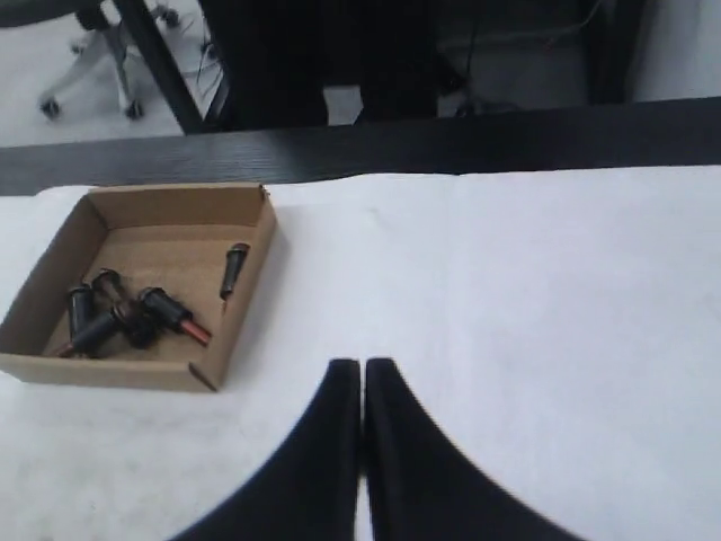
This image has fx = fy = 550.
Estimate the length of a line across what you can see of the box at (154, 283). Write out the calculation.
True size ≈ 16.5 cm
Opposite edges: (29, 277), (254, 289)
Size in the image = √((254 − 29)² + (289 − 277)²) = 225 px
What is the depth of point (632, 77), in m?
1.307
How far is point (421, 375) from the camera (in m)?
0.333
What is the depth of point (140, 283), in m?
0.417
